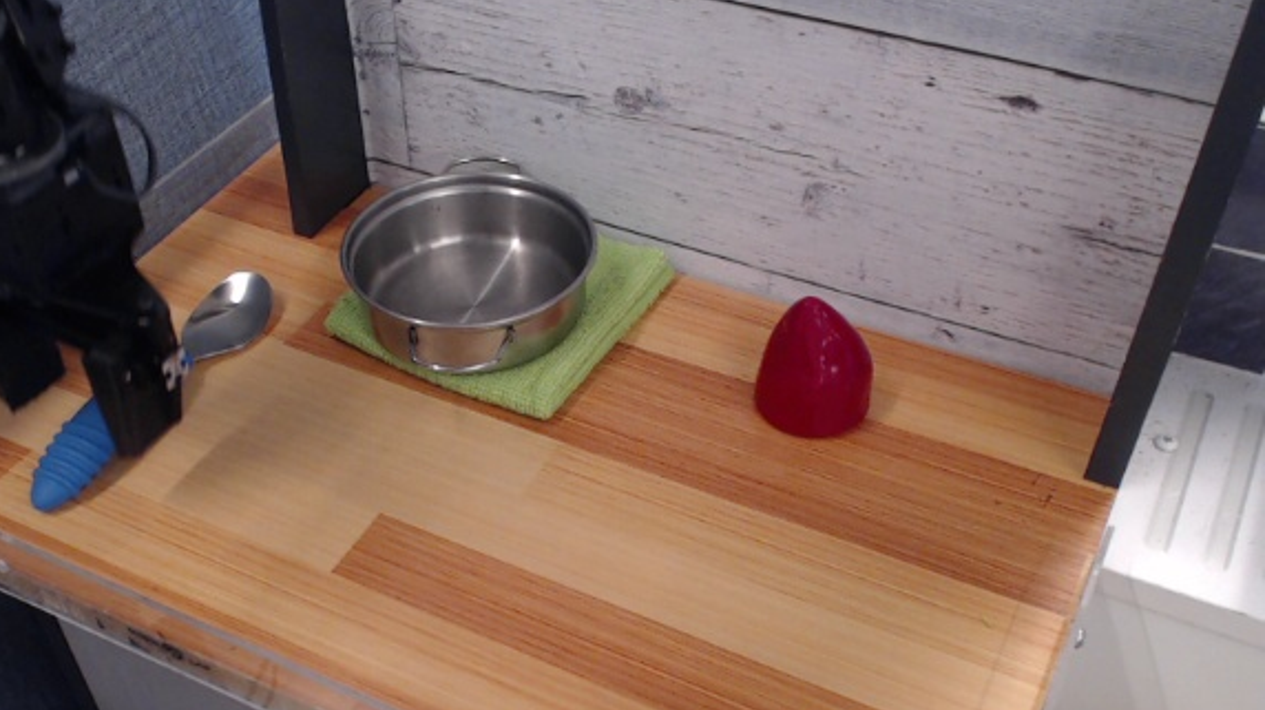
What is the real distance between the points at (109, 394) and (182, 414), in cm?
3.6
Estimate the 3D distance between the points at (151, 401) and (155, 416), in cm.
0.7
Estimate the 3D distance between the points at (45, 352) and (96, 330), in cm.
6.0
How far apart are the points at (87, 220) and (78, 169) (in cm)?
1.7
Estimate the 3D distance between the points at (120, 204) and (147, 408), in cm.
6.8
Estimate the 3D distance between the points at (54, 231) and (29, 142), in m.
0.03
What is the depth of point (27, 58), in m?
0.38
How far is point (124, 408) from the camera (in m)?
0.43
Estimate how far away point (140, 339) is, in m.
0.43
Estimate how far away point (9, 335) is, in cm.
46.7
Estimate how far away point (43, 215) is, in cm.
40.7
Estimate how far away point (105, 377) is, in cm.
42.7
